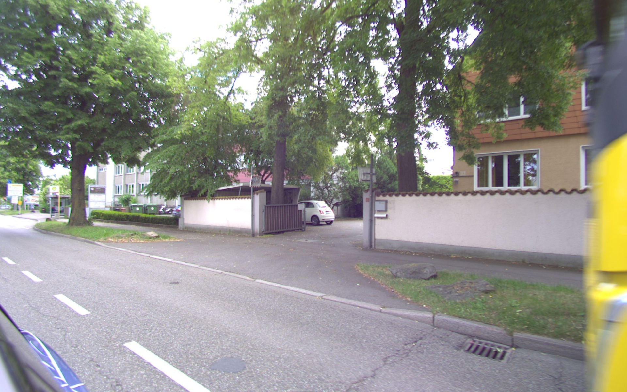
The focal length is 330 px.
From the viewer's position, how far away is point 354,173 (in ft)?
84.1

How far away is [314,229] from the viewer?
17.3m

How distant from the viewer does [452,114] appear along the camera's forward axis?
25.3 ft

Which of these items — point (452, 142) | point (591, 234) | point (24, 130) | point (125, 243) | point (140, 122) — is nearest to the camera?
point (591, 234)

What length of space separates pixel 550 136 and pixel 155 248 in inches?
691

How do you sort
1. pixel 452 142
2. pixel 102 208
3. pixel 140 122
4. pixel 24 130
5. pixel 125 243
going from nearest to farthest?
1. pixel 125 243
2. pixel 452 142
3. pixel 24 130
4. pixel 140 122
5. pixel 102 208

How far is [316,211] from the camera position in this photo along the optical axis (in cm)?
1972

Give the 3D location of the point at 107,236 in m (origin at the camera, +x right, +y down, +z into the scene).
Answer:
(-8.66, 1.73, 14.02)

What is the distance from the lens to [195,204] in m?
17.6

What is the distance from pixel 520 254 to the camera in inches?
312

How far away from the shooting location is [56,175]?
60.9 metres

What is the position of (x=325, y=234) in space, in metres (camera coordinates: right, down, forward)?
(0.77, 1.77, 15.11)

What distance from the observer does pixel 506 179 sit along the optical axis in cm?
1629

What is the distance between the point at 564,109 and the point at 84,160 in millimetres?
22886

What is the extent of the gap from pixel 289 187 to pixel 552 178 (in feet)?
41.8

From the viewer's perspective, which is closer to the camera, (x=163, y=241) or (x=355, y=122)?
(x=355, y=122)

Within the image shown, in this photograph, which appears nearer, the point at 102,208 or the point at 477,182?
the point at 477,182

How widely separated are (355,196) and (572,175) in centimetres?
1636

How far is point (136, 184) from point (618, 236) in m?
53.7

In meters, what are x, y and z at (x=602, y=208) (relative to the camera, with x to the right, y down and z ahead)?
(6.34, 0.29, 7.02)

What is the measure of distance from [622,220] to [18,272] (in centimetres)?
1307

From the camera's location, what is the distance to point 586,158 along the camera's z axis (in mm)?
14377
